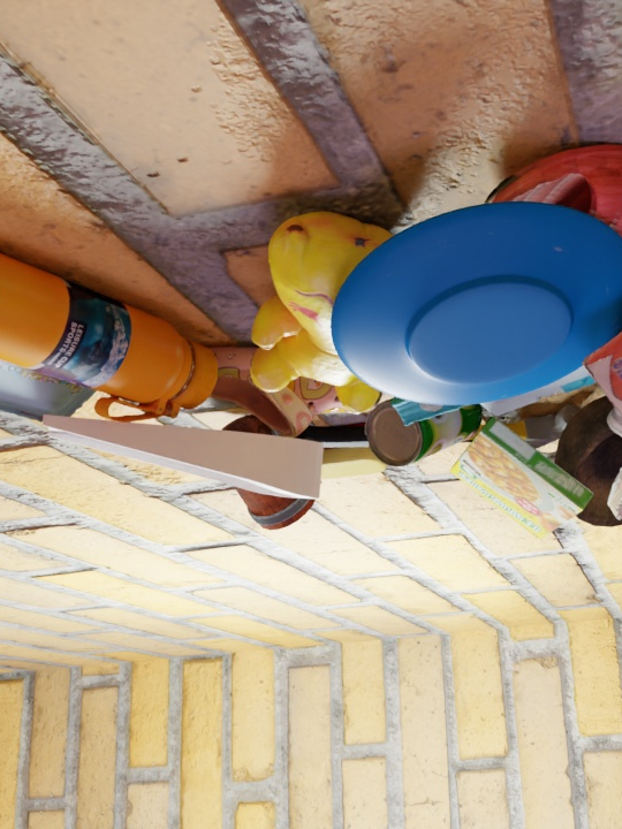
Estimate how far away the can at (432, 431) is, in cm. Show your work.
Edges: (365, 423), (478, 431)
True size ~ 11.2 cm
Size in pixels = sqrt((478 - 365)**2 + (431 - 423)**2) = 113 px
Focal length ~ 1060 px
Depth = focal length * true size / size in pixels = 1060 * 11.2 / 113 = 105.1 cm
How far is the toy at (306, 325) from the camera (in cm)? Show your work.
Edges: (356, 219), (344, 406)
True size ~ 14.5 cm
Size in pixels = sqrt((356 - 344)**2 + (406 - 219)**2) = 187 px
Depth = focal length * true size / size in pixels = 1060 * 14.5 / 187 = 82.2 cm
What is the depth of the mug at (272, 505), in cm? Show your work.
Edges: (230, 422), (292, 524)
True size ~ 13.2 cm
Size in pixels = sqrt((292 - 230)**2 + (524 - 422)**2) = 119 px
Depth = focal length * true size / size in pixels = 1060 * 13.2 / 119 = 117.6 cm
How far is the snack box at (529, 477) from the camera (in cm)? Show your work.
Edges: (471, 440), (574, 517)
True size ~ 13.9 cm
Size in pixels = sqrt((574 - 471)**2 + (517 - 440)**2) = 129 px
Depth = focal length * true size / size in pixels = 1060 * 13.9 / 129 = 114.2 cm
